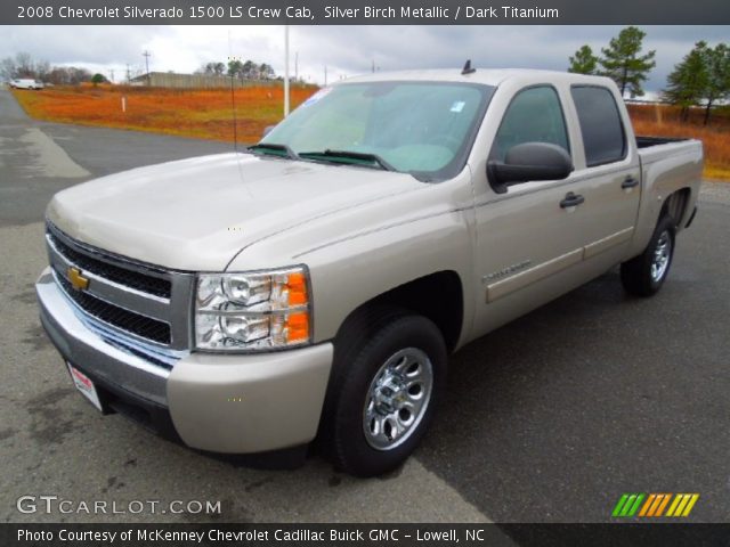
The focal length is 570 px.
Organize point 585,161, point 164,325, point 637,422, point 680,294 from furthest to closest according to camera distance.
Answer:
point 680,294 → point 585,161 → point 637,422 → point 164,325

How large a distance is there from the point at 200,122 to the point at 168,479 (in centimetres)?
2805

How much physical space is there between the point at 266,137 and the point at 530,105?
5.60 feet

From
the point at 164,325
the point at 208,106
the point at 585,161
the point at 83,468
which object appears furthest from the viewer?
the point at 208,106

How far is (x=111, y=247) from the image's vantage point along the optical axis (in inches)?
88.1

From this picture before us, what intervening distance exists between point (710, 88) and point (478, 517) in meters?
68.7

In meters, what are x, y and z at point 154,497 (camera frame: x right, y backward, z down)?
(-0.91, -2.46, 0.97)

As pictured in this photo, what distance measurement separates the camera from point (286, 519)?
2365 mm

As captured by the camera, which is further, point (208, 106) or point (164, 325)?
point (208, 106)

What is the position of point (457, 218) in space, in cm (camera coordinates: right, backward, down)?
(44, -268, -26)

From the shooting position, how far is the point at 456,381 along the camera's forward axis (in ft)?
11.7

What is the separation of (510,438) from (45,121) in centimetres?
3298

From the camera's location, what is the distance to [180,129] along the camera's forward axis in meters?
25.9

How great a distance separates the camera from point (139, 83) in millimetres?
40188

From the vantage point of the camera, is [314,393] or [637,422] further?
[637,422]

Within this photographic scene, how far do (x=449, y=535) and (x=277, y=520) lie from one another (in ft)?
2.33

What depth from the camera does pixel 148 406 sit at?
208 centimetres

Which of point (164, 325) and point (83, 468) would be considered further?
point (83, 468)

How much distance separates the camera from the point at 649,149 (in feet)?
15.1

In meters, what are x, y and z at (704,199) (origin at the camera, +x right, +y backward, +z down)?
(6.38, -10.67, -1.38)

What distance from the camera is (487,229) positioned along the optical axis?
285 cm

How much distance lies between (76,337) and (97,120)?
3266 centimetres

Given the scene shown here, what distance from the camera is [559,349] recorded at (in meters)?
4.05
